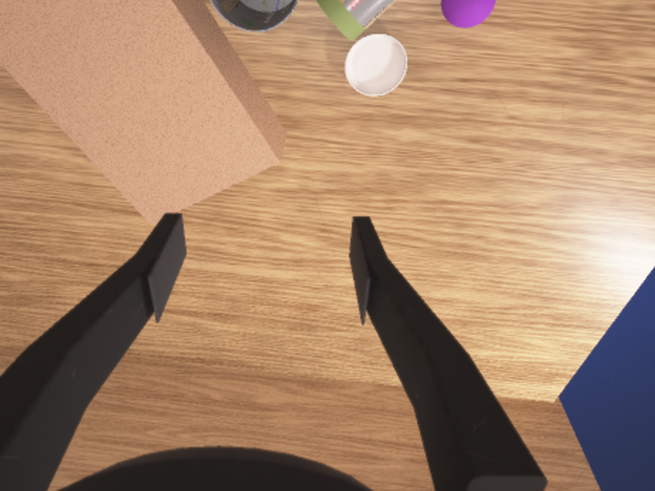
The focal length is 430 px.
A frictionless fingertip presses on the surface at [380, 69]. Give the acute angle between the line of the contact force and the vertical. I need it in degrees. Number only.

0

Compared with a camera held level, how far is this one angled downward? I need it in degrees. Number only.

50

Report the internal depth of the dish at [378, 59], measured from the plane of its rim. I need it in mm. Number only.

8

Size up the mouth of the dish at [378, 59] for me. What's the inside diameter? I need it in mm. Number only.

55

